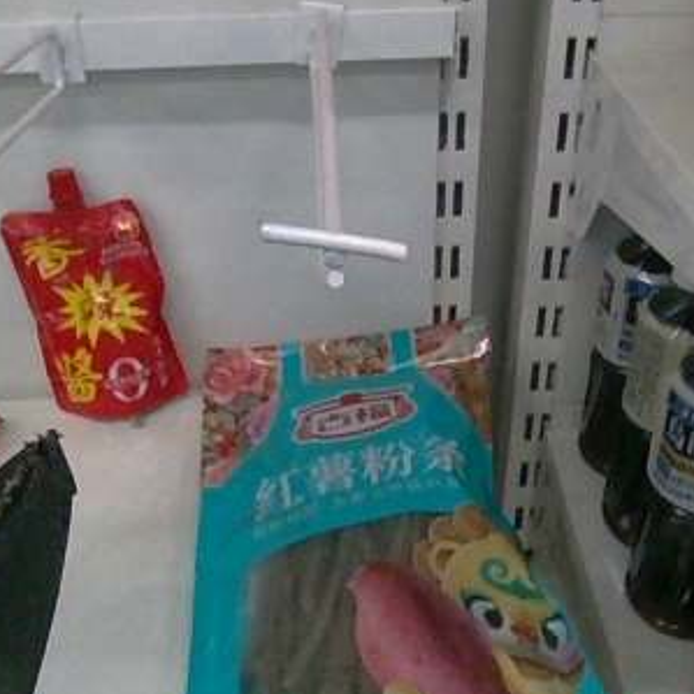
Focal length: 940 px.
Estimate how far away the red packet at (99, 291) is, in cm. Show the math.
True span ≈ 8.7 cm
Opposite edges: (34, 312), (160, 272)
Span in pixels = √((160 - 34)² + (312 - 272)²) = 132 px
Distance from the camera = focal length · true span / span in pixels = 940 · 8.7 / 132 = 62.0 cm
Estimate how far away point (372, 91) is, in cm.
58.0
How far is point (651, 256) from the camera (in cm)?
59.0
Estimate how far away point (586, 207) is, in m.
0.604
